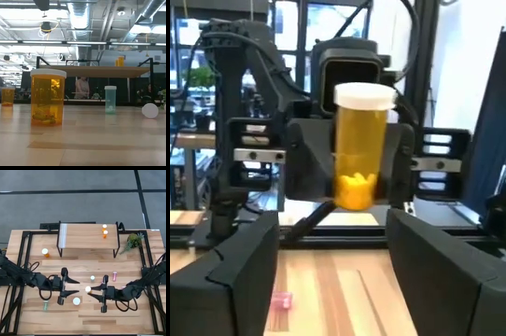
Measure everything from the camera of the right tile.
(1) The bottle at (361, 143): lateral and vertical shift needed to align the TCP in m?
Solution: 0.016 metres right; 0.020 metres up
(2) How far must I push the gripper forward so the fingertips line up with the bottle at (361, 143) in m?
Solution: 0.039 metres
